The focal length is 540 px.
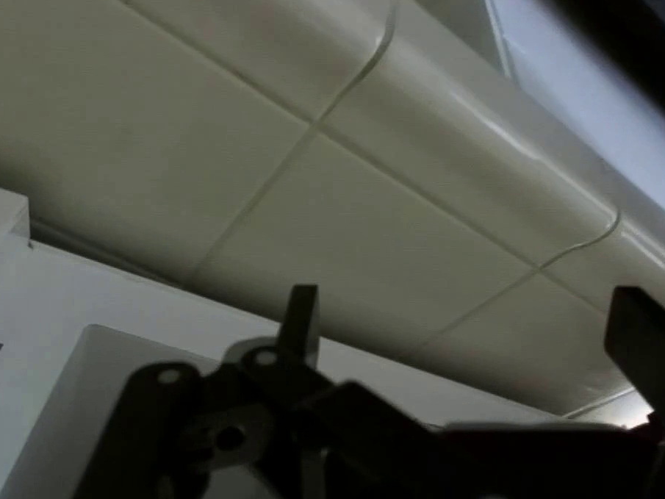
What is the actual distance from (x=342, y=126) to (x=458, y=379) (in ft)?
0.749

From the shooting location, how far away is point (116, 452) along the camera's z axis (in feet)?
0.296

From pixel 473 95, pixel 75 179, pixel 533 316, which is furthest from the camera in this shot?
pixel 533 316

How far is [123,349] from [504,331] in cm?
22.9

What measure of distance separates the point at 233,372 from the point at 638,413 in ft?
1.232

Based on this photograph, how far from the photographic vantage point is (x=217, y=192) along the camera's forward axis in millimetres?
286

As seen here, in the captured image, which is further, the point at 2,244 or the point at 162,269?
the point at 162,269

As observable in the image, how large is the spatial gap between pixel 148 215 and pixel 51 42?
3.88 inches

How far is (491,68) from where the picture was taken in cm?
27.1

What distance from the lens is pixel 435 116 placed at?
0.238 m

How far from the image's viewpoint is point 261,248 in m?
0.312

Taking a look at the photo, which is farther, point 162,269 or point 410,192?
point 162,269

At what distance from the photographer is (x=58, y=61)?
240 mm

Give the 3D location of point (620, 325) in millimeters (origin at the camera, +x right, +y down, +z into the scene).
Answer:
(82, 22, 149)

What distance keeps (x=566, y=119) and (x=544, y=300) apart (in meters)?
0.139

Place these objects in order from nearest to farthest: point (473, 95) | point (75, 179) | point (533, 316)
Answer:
point (473, 95)
point (75, 179)
point (533, 316)

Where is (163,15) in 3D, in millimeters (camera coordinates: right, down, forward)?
(-67, -93, 219)

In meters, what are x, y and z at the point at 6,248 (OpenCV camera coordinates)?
(-0.156, -0.001, 0.268)

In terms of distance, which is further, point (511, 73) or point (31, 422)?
point (511, 73)

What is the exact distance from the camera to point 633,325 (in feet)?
0.465

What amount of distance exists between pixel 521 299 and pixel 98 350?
0.238 meters

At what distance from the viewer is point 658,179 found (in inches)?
17.18

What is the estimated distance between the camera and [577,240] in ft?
0.917
